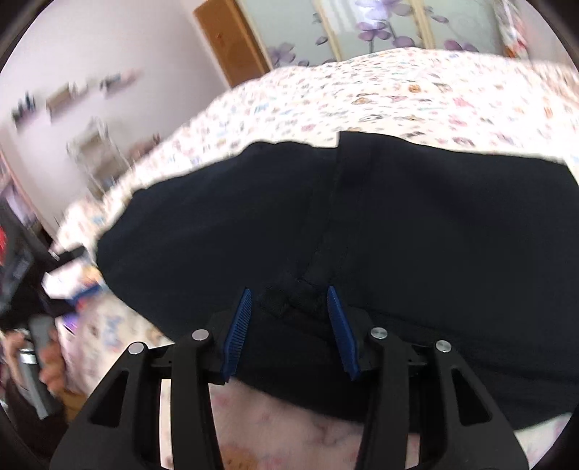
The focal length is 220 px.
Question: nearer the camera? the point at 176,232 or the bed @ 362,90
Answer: The nearer one is the point at 176,232.

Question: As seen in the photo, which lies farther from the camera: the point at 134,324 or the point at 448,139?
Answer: The point at 448,139 is farther.

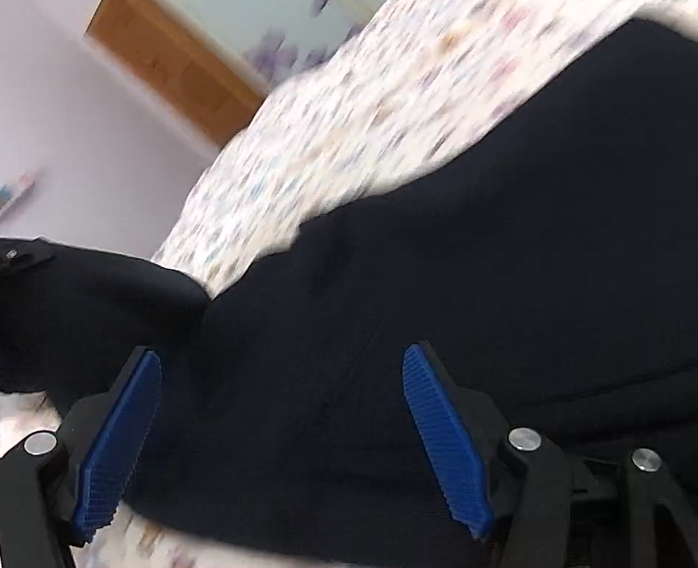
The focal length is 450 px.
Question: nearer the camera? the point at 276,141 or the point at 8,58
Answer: The nearer one is the point at 276,141.

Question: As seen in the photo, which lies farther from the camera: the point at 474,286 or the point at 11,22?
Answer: The point at 11,22 is farther.

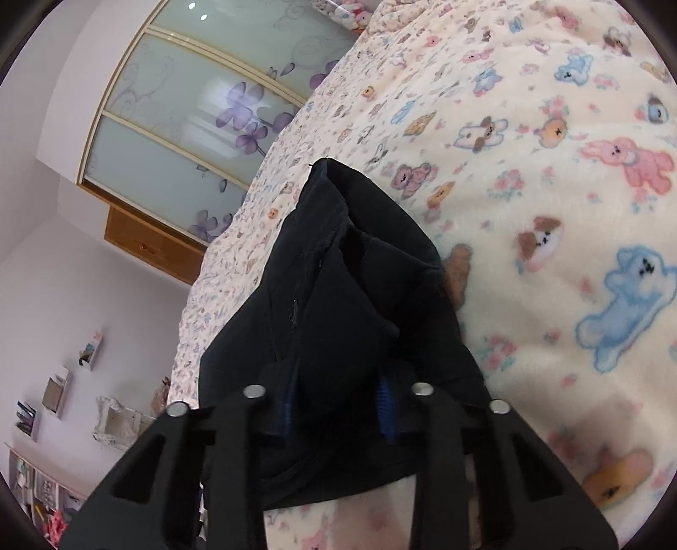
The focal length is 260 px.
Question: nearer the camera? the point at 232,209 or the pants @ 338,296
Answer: The nearer one is the pants @ 338,296.

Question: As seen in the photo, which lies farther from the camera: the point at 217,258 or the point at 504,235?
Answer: The point at 217,258 is farther.

